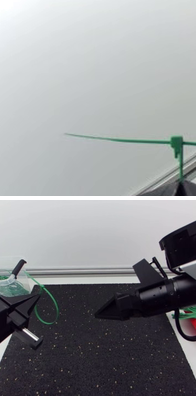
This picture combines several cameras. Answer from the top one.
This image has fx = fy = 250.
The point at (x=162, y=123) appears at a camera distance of 61 centimeters.
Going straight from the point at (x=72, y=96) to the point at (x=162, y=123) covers 23 centimeters.
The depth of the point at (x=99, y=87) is 59 centimeters.
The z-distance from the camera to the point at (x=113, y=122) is 59 centimeters.
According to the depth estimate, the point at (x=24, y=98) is 56 centimeters from the camera.
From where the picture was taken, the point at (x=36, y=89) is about 56 centimeters away.
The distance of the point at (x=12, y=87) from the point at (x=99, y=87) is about 20 centimeters.
